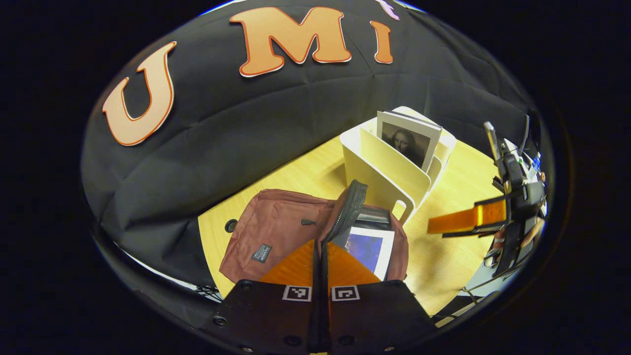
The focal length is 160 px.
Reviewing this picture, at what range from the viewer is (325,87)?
420 millimetres

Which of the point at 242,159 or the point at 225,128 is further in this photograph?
the point at 242,159

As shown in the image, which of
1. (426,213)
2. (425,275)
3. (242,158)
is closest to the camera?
(425,275)

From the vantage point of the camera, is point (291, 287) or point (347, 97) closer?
point (291, 287)

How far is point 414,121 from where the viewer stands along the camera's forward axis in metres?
0.265

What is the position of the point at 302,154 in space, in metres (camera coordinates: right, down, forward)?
(-0.049, -0.117, 0.627)

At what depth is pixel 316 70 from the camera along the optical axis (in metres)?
0.350

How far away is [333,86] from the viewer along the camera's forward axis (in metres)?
0.436

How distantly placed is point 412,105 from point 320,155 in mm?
861

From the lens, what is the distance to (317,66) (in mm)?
339

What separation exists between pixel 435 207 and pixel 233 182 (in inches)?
24.57

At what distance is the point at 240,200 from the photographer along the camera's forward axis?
1.663 ft

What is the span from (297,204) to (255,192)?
231 mm

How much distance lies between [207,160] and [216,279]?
382 mm

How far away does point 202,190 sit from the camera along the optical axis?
1.275 feet

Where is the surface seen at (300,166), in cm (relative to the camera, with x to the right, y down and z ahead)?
(-5.4, -5.6, 58.2)

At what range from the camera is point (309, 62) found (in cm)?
31.6

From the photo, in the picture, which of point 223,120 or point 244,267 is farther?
point 223,120

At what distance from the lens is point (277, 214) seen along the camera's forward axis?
1.154 ft

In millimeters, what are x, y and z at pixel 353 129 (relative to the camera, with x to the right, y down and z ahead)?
(98, -147, 375)

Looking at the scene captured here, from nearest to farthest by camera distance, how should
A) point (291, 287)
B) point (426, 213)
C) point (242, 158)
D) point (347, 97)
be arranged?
point (291, 287)
point (426, 213)
point (242, 158)
point (347, 97)

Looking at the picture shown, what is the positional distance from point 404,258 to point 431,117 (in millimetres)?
1283

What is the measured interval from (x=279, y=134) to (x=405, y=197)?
1.294 ft
